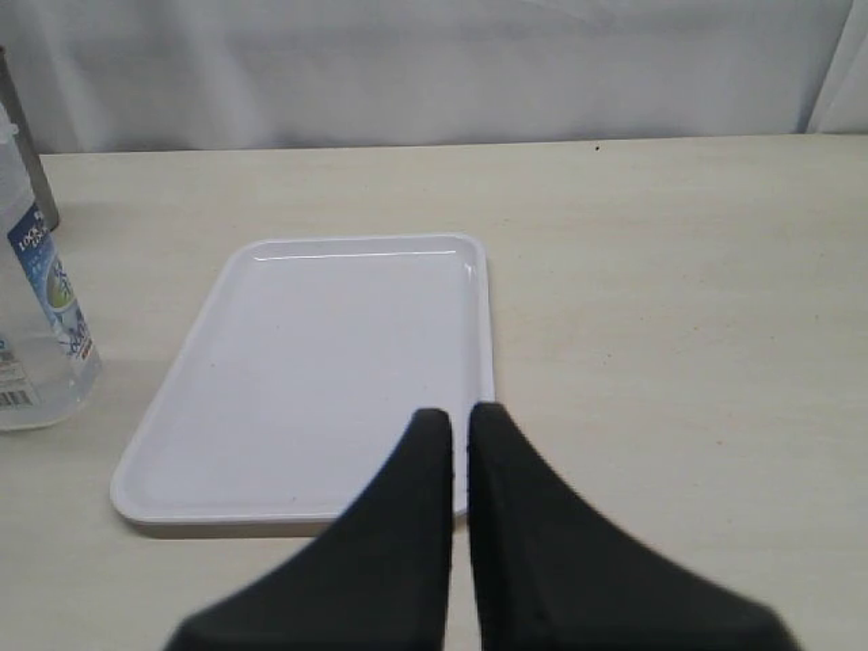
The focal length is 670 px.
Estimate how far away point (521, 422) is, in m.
0.37
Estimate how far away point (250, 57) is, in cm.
65.0
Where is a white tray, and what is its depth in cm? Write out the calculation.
Pixel: (320, 339)
Endpoints: (163, 386), (491, 374)
Apparent size = sqrt((491 - 163)^2 + (386 - 374)^2) = 328 px
Physical size: about 19.3 cm
Depth = focal length * physical size / apparent size = 670 * 19.3 / 328 = 39.4 cm
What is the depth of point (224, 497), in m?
0.34
